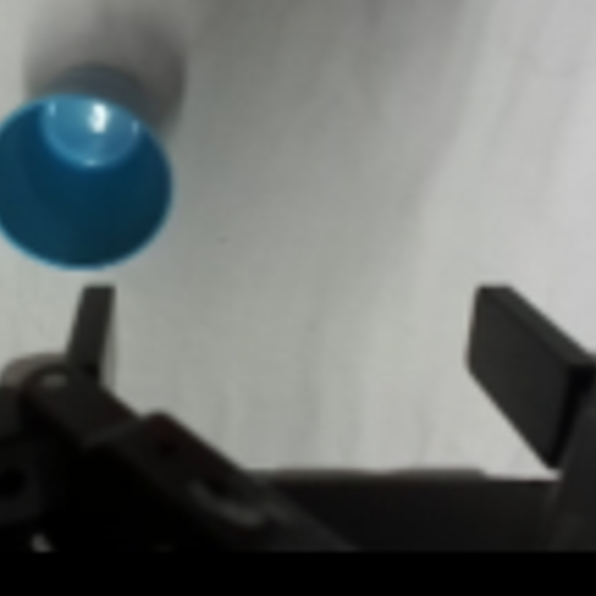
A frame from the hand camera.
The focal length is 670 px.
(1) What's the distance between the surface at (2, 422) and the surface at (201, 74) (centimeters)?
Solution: 26 cm.
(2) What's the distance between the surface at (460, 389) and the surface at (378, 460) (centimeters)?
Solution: 8 cm.
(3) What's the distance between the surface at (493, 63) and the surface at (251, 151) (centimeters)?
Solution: 13 cm.
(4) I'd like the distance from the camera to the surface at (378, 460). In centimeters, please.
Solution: 48 cm.
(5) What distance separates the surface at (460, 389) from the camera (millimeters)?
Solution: 459 mm.
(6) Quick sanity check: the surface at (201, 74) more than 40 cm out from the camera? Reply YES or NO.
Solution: NO.
